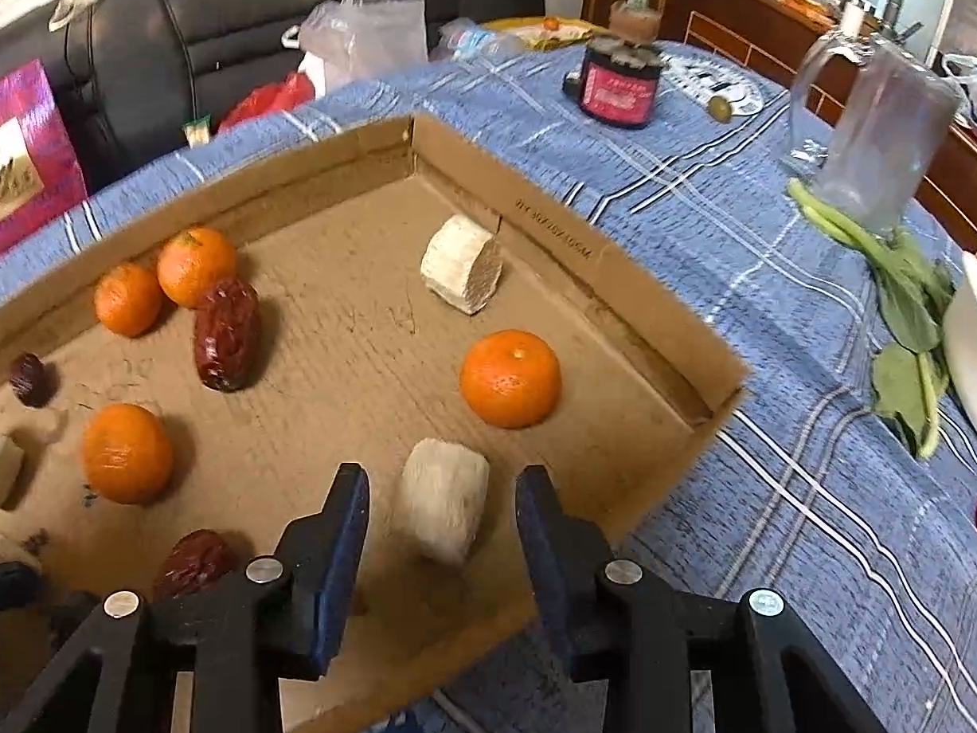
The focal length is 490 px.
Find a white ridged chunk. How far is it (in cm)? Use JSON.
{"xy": [446, 508], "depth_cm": 12.6}
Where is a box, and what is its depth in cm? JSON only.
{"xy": [572, 262], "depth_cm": 19.0}
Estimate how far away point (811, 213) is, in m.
0.258
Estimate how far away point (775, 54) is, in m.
0.639
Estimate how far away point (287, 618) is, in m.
0.068
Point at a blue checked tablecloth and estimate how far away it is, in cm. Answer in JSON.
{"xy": [803, 517], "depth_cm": 14.6}
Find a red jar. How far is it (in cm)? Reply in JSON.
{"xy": [618, 90], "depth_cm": 28.7}
